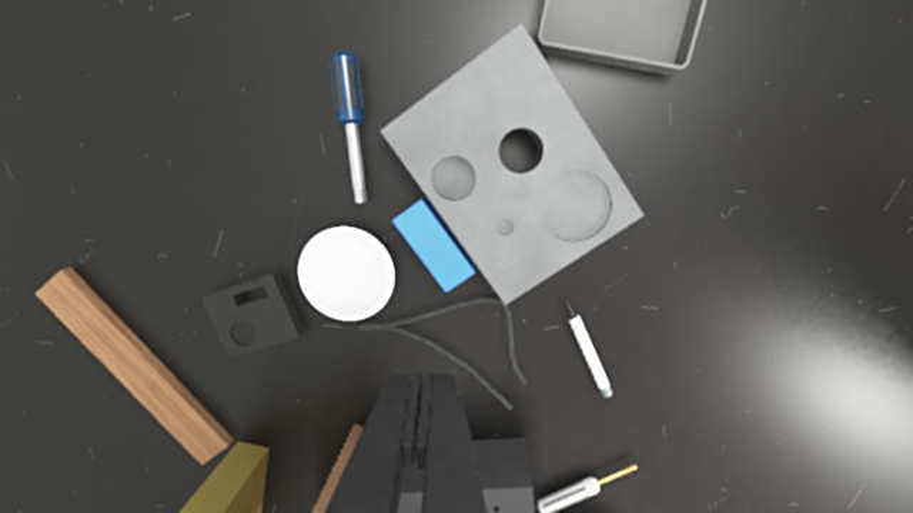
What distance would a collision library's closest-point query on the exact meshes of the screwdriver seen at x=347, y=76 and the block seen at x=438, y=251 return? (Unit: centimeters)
2.7 centimetres
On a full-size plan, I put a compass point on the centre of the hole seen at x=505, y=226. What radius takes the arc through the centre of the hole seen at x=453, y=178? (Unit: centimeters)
4.9 centimetres
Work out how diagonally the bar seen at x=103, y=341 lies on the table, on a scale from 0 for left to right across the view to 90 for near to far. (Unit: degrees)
52°
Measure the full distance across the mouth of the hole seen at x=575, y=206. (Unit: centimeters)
4.9 centimetres
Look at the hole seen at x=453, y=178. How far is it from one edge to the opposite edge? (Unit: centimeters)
3.1 centimetres
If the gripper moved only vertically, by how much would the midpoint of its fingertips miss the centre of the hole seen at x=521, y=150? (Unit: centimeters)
7.2 centimetres
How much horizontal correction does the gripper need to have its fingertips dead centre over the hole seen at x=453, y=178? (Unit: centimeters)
4.1 centimetres
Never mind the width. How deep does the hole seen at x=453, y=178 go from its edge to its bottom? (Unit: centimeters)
0.8 centimetres
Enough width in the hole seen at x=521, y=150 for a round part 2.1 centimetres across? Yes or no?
Yes
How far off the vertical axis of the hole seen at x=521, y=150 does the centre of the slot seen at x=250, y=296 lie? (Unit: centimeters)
24.3 centimetres
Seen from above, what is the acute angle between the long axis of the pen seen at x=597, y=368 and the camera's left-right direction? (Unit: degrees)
65°
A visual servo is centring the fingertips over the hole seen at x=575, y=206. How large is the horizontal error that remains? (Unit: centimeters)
8.2 centimetres
